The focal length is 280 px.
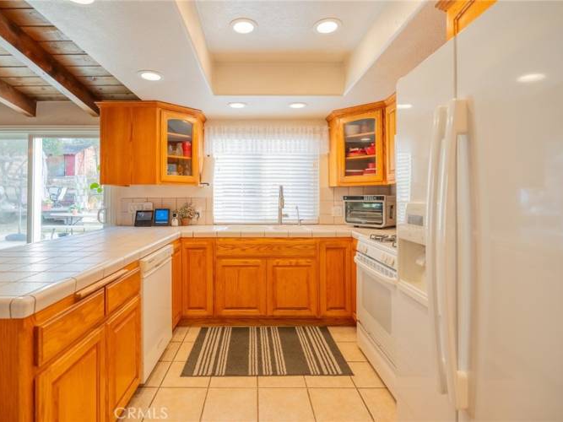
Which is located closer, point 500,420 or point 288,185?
point 500,420

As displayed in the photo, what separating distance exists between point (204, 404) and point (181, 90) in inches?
91.4

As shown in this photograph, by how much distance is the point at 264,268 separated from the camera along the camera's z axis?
103 inches

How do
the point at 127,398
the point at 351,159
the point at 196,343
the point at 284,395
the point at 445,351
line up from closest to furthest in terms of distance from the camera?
1. the point at 445,351
2. the point at 127,398
3. the point at 284,395
4. the point at 196,343
5. the point at 351,159

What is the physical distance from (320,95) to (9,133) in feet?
10.9

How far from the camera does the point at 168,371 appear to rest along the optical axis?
1879 millimetres

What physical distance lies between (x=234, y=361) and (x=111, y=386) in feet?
3.04

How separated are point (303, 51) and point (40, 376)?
2573 millimetres

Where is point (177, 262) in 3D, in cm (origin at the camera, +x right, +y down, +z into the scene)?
(-91, 45, 242)

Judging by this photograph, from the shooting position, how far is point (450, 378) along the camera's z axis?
816 mm

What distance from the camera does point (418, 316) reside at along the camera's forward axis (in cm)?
108

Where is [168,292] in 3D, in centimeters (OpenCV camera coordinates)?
(-87, 62, 210)

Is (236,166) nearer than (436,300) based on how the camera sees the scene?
No

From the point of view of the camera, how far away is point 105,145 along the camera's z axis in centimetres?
262

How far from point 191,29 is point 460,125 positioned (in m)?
1.64

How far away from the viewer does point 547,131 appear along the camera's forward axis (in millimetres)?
607

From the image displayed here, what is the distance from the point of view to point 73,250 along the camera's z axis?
5.05 ft

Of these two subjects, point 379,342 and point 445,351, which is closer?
point 445,351

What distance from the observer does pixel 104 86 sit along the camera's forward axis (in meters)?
2.59

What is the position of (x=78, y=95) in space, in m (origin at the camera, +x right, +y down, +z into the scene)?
(-1.87, -1.06, 2.48)

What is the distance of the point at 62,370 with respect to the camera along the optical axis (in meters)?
0.93

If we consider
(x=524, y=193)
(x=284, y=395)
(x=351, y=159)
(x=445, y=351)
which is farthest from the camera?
(x=351, y=159)

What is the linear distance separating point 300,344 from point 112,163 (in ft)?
7.79
